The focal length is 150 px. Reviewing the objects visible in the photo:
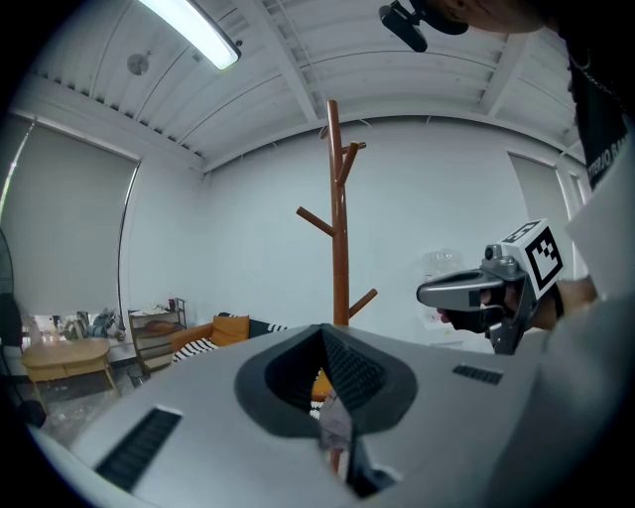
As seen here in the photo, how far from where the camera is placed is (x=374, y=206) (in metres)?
1.214

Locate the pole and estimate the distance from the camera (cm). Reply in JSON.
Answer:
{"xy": [337, 229], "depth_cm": 30.4}

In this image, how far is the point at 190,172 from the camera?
173.2 cm

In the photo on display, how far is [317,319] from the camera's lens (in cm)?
126.8

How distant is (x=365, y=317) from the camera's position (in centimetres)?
113.4

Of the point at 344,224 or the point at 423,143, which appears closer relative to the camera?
the point at 344,224

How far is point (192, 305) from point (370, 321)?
2324 millimetres

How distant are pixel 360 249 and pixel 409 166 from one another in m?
0.918

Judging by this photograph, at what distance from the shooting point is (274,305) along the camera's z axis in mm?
1424

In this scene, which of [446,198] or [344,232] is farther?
[446,198]

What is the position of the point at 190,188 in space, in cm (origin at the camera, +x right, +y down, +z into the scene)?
(-196.9, -101.1, 176.6)

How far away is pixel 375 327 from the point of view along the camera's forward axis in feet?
3.591

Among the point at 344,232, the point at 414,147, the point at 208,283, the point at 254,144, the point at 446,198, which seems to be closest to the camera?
the point at 344,232

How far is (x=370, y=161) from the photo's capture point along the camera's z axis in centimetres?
126.0

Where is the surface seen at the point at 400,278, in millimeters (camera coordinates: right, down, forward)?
(649, 196, 1082)

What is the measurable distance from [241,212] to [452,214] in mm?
2214

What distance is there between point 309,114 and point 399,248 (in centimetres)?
155.6

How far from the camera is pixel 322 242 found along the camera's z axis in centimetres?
133.5
